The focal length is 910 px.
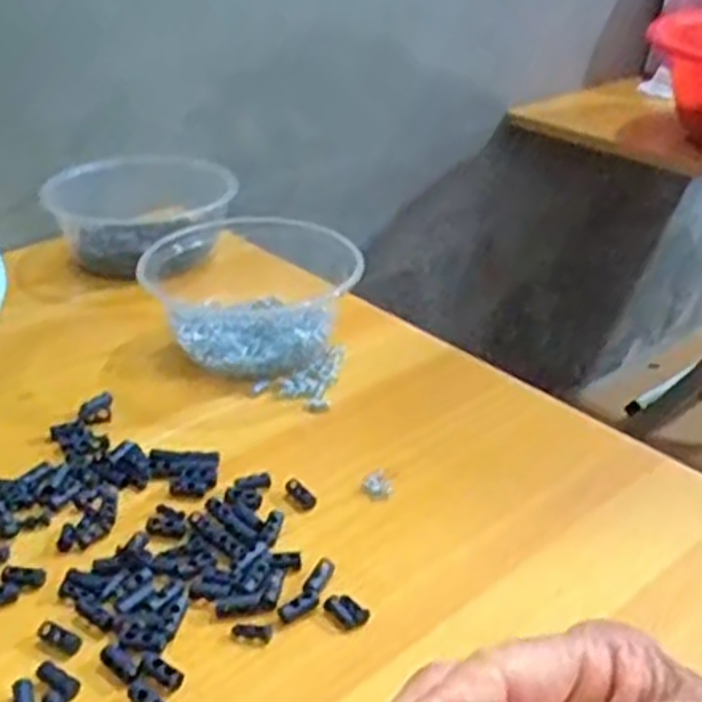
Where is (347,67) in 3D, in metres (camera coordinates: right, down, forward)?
(-0.004, -0.292, 0.938)

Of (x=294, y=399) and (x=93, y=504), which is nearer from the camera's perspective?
(x=93, y=504)

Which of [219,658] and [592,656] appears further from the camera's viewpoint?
[219,658]

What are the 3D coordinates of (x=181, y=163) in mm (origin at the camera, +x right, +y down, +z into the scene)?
(-137, -151, 734)

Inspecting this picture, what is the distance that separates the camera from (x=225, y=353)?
557mm

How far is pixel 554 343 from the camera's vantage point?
4.717 ft

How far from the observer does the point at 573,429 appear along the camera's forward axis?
51.8cm

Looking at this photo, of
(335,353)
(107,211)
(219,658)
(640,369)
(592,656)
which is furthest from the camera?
(640,369)

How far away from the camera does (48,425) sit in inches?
20.23

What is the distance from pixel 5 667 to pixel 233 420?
0.626 ft

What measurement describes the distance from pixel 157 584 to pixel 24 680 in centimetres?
6.6

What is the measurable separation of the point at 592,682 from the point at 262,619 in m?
0.183

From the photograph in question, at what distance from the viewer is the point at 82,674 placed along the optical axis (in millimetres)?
366

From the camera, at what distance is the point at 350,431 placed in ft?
1.682

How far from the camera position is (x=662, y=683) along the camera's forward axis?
0.241 m

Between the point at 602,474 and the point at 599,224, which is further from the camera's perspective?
the point at 599,224

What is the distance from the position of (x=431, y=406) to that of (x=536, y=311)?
0.877 meters

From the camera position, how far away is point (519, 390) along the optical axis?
1.799 ft

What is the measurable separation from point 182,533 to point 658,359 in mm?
1285

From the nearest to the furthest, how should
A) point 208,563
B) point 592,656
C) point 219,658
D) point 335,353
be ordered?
point 592,656 → point 219,658 → point 208,563 → point 335,353

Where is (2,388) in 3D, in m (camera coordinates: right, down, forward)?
(-0.208, 0.022, 0.549)

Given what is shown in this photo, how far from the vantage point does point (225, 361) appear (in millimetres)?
553

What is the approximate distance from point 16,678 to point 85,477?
125mm
